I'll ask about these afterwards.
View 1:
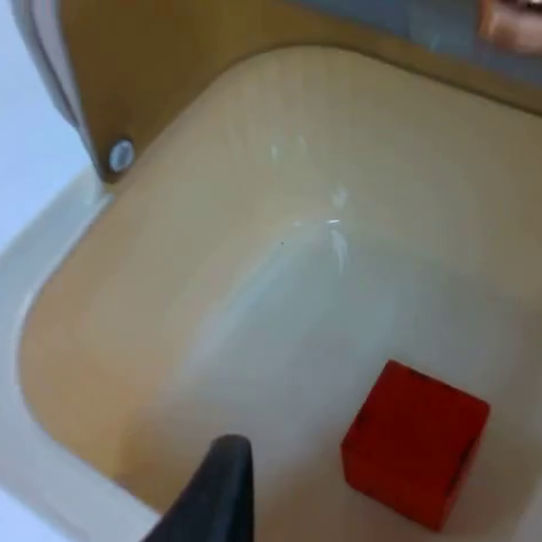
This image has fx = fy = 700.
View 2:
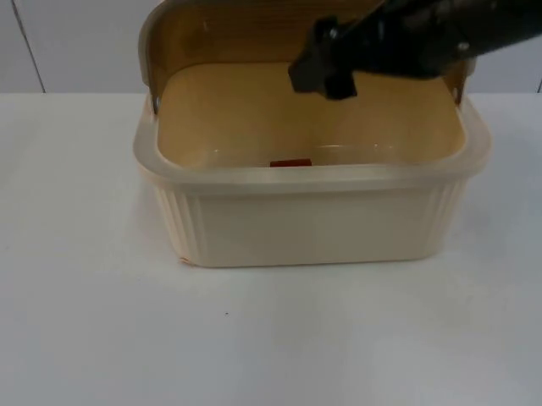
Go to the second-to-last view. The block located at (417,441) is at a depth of 29 centimeters.
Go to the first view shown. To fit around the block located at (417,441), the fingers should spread 5 centimeters.
